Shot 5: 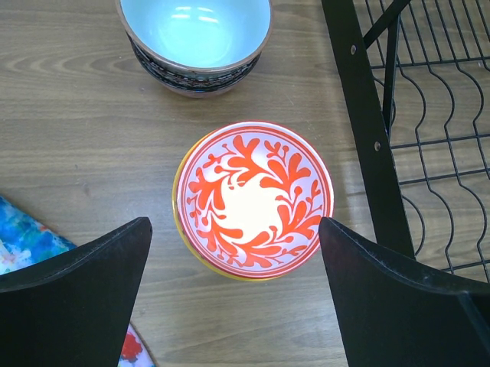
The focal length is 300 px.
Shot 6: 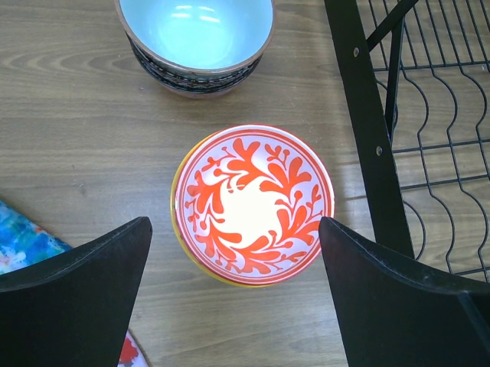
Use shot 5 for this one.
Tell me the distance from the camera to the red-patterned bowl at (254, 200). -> 10.3 inches.
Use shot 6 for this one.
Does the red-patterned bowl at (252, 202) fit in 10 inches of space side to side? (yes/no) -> Yes.
